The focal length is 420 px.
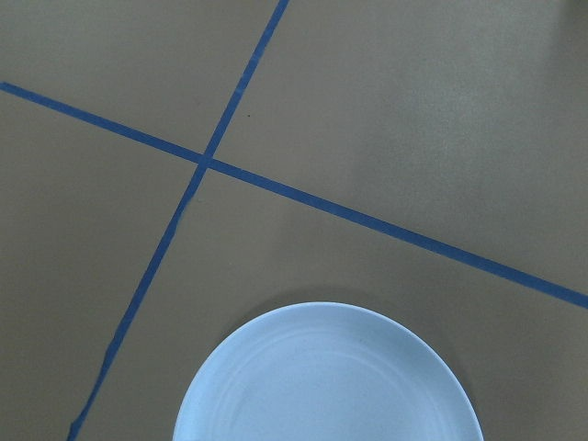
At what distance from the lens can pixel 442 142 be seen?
1.251 ft

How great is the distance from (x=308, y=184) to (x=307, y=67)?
0.393 feet

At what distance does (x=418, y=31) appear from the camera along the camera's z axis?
0.41m

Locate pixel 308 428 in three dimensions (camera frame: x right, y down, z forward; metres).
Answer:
(0.010, 0.166, 0.337)

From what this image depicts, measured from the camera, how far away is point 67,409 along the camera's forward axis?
36.7 centimetres

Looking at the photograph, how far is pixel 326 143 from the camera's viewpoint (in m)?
0.40

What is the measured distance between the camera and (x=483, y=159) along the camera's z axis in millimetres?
373

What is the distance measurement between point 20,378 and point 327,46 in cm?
42.1

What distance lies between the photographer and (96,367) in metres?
0.37

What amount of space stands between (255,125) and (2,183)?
26.6 centimetres

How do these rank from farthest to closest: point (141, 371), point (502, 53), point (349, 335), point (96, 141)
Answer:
1. point (96, 141)
2. point (502, 53)
3. point (141, 371)
4. point (349, 335)

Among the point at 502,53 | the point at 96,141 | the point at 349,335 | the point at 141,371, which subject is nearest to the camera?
the point at 349,335

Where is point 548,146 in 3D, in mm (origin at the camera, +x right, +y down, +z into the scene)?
(220, -63, 369)

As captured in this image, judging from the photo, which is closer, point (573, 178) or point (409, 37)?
point (573, 178)

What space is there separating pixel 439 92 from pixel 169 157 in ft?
0.86

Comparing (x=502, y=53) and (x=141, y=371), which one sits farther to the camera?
(x=502, y=53)

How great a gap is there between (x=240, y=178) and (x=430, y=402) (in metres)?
0.25

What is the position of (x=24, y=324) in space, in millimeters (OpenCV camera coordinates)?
(-250, 98, 391)

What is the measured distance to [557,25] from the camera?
39.4 centimetres

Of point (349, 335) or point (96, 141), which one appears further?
point (96, 141)

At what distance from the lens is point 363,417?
0.33 metres

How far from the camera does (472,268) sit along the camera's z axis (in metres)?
0.35

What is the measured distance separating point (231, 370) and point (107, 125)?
0.27 m
